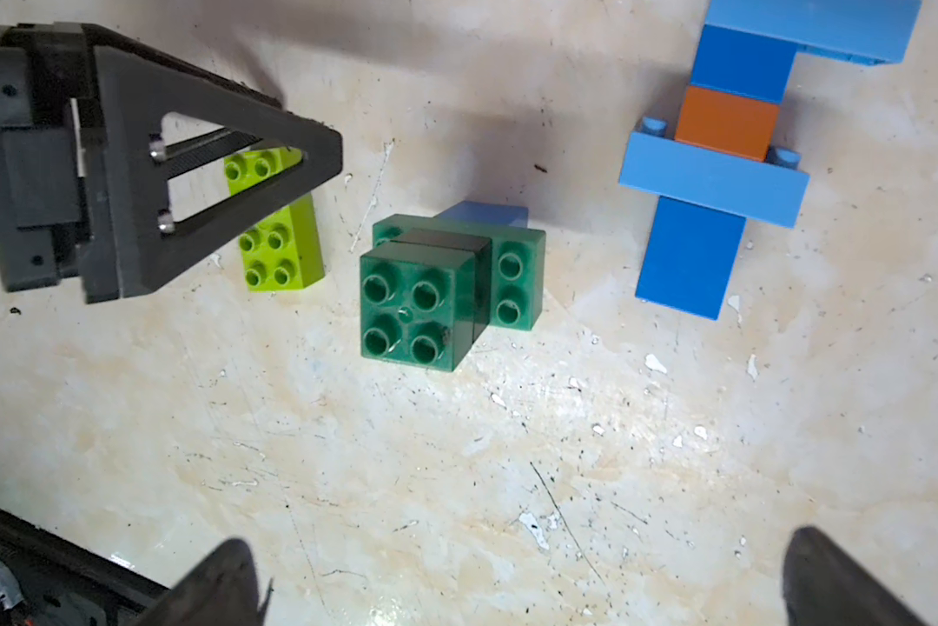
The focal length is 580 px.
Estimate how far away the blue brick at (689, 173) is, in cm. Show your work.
Actual span ≈ 6.3 cm
Endpoints: (625, 158), (801, 201)
Apparent span = √((801 − 625)² + (201 − 158)²) = 181 px
Depth = focal length × actual span ÷ apparent span = 580 × 6.3 ÷ 181 = 20.2 cm
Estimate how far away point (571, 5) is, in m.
0.243
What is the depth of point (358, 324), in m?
0.298
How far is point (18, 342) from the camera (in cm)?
36.3
